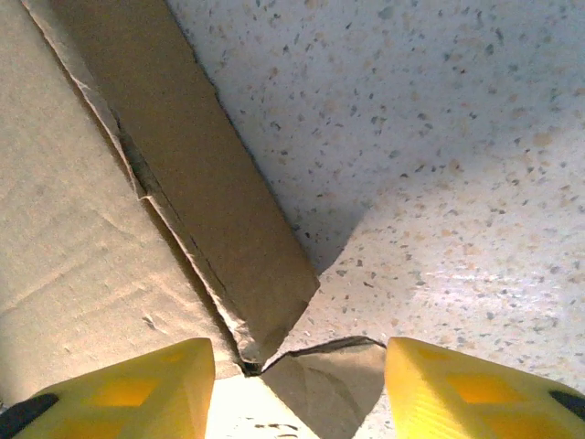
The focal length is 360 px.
As seen in the photo, which lies farther from the camera: pixel (314, 105) or pixel (343, 277)?
A. pixel (343, 277) B. pixel (314, 105)
Answer: A. pixel (343, 277)
As seen in the photo, which lies farther from the camera: pixel (154, 217) or pixel (201, 40)?
A. pixel (154, 217) B. pixel (201, 40)
Answer: B. pixel (201, 40)
As seen in the photo, which lies farther from the camera: pixel (297, 107) or pixel (146, 404)?
A. pixel (146, 404) B. pixel (297, 107)
Answer: B. pixel (297, 107)
What's the depth of pixel (356, 105) in this frame?
A. 73mm B. 122mm
Answer: B. 122mm
